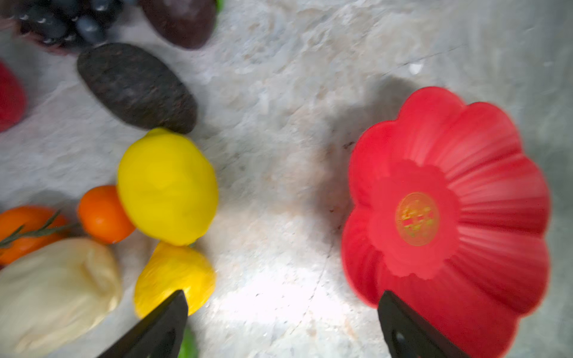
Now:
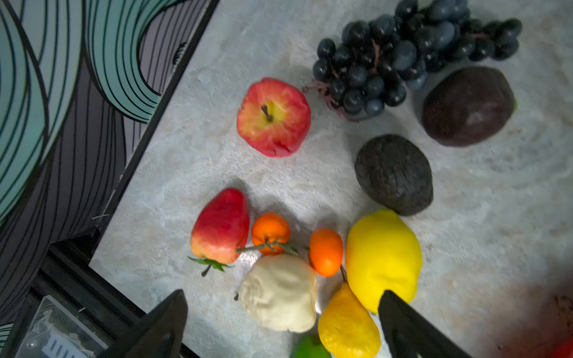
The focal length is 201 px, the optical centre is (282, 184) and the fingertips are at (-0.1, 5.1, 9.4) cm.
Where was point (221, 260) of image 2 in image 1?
out of view
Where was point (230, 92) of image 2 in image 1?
out of view
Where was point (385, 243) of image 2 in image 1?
[142, 155]
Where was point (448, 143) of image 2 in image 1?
[192, 44]
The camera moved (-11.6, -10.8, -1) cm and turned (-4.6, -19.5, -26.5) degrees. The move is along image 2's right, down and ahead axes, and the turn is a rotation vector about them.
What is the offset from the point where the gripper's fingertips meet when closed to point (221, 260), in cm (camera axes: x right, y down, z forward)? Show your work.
Match in image 1: out of view, so can't triangulate
Depth ≈ 20.2 cm
Right of the camera ≈ -6.1 cm
Down from the camera ≈ 7.2 cm
From the fingertips = (right, down, depth) - fingertips = (-6.1, 7.2, 20.2) - (-0.1, 5.1, 9.4) = (-6.0, 2.1, 10.8) cm
Between the fingers? no
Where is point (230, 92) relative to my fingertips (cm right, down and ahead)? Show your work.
Match in image 1: out of view, so can't triangulate
Depth ≈ 24.0 cm
Right of the camera ≈ -6.2 cm
Down from the camera ≈ -10.2 cm
From the fingertips = (right, down, depth) - fingertips = (-6.2, -10.2, 24.0) - (-0.1, 5.1, 9.4) = (-6.1, -15.3, 14.6) cm
Between the fingers? no
